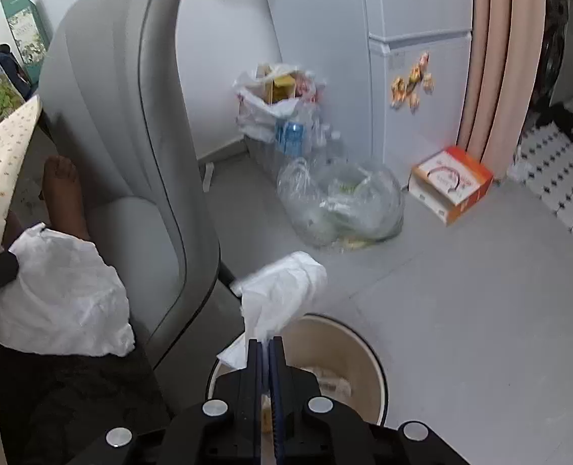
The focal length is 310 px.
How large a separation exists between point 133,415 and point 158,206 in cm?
25.8

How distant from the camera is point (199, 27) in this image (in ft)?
2.893

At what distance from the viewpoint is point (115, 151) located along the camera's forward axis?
0.538 metres

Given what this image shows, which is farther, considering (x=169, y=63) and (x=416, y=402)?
(x=416, y=402)

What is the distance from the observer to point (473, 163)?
3.233ft

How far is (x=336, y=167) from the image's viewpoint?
906 millimetres

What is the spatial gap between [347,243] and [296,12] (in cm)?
75.6

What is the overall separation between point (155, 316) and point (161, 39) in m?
0.382

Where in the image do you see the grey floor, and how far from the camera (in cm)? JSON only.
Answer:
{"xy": [486, 325], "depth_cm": 74.0}

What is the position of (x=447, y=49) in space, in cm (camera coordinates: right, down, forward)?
(48.8, -55.6, 71.7)

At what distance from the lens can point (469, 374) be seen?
26.32 inches

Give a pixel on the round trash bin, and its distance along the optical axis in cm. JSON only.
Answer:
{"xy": [370, 365], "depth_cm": 37.7}

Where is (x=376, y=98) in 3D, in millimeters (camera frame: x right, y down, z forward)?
(251, -371, 769)

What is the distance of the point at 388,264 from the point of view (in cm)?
91.2

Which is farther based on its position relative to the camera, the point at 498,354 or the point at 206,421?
the point at 498,354

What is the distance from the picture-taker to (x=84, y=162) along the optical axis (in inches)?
21.69

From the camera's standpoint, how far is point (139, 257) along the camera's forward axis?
0.503 metres

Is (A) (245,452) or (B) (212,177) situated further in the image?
(B) (212,177)

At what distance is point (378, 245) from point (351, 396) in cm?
53.9
